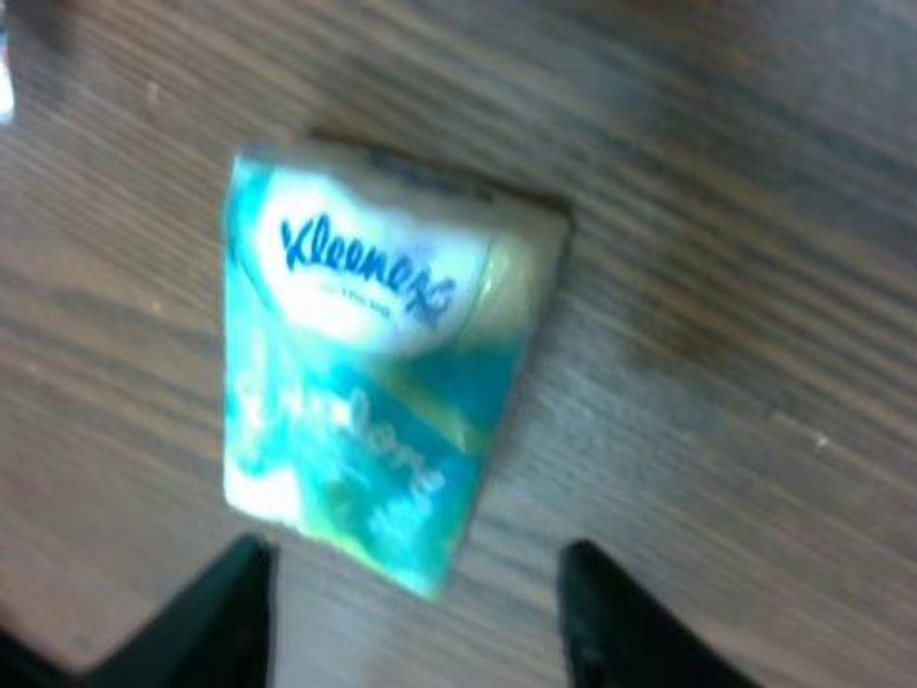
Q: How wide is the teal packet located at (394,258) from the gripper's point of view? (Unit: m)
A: Side to side, the width of the teal packet located at (394,258) is about 0.050 m.
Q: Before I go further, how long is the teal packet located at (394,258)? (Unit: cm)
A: The object referred to as the teal packet located at (394,258) is roughly 7.1 cm long.
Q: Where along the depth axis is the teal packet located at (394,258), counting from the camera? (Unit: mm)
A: The teal packet located at (394,258) lies at roughly 92 mm from the camera.
